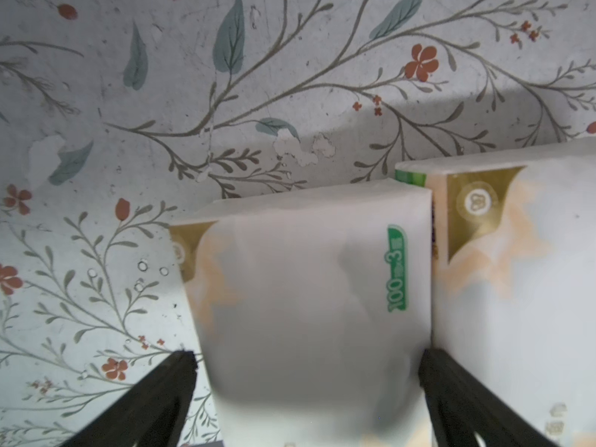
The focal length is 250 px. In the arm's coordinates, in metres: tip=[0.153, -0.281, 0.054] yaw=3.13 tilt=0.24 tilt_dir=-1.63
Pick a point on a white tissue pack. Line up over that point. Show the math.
White tissue pack: at (305, 268)
Going straight down, the gripper lands at: (314, 363)
Offset right in the image ≈ -0.002 m
Offset up in the image ≈ 0.040 m
Image right, in the arm's axes = (cos(yaw), sin(yaw)) = (cos(3.13), sin(3.13)) = (-1.000, 0.012)
Image up, in the arm's axes = (-sin(yaw), cos(yaw)) = (-0.012, -1.000)
Move = offset right × image right + offset up × image up = -0.002 × (-1.000, 0.012) + 0.040 × (-0.012, -1.000) = (0.002, -0.040) m
New position = tip + move = (0.153, -0.281) + (0.002, -0.040) = (0.155, -0.321) m
Distance to move = √(0.002² + (-0.040)²) = 0.040 m
Lined up before moving (within 0.02 m)? 0.040 ≥ 0.02, so no
